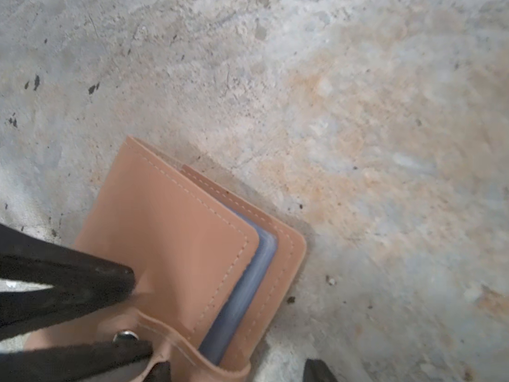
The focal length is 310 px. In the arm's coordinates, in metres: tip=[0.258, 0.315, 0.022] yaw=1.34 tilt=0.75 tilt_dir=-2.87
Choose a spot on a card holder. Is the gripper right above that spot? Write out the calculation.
Card holder: at (182, 243)
Spot straight below the gripper: (233, 380)
Offset right in the picture: about -0.016 m
Offset up in the picture: about 0.038 m
Picture right, in the arm's axes = (cos(yaw), sin(yaw)) = (cos(1.34), sin(1.34)) = (0.229, 0.973)
Picture up, in the arm's axes = (-sin(yaw), cos(yaw)) = (-0.973, 0.229)
Move = offset right * picture right + offset up * picture up = -0.016 * (0.229, 0.973) + 0.038 * (-0.973, 0.229) = (-0.041, -0.007) m
Target = tip + move = (0.258, 0.315) + (-0.041, -0.007) = (0.217, 0.308) m
Distance to move = sqrt((-0.041)^2 + (-0.007)^2) = 0.042 m
Lined up (within 0.02 m)? 0.042 >= 0.02, so no
